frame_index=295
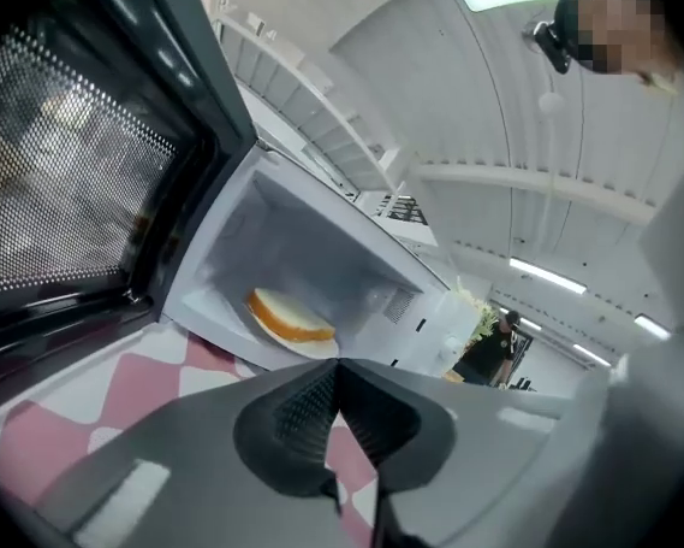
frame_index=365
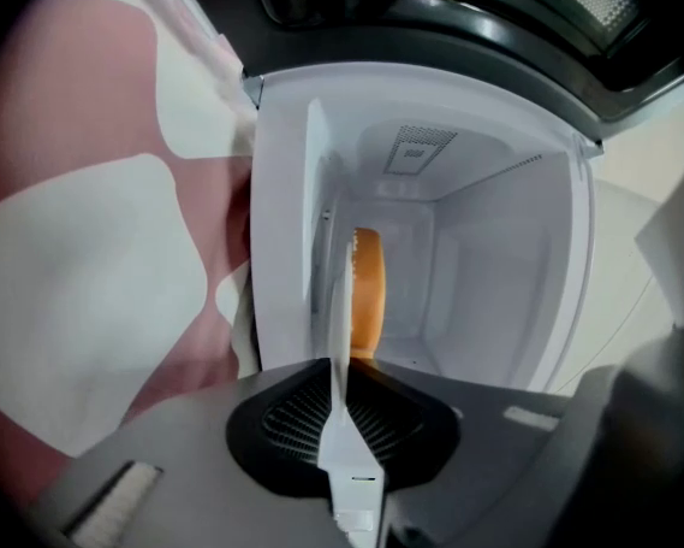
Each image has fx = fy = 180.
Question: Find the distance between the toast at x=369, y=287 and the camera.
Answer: 4.4 inches.

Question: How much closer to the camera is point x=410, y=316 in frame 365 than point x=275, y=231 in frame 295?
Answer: 2.5 inches.

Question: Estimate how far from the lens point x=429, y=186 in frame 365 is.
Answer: 10.1 inches.

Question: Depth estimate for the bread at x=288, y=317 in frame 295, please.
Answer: 9.0 inches.

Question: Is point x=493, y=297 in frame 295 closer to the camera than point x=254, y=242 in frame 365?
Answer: No.

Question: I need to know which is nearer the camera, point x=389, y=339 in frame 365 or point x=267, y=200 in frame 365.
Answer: Point x=267, y=200 in frame 365.

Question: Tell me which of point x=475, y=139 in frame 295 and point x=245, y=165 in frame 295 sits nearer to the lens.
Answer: Point x=245, y=165 in frame 295.

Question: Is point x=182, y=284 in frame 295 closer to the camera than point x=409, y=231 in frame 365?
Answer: Yes.

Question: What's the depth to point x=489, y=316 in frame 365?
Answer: 6.4 inches.

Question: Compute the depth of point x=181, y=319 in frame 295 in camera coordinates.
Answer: 6.7 inches.

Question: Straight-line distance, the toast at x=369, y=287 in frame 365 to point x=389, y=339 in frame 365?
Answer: 11.4 inches.

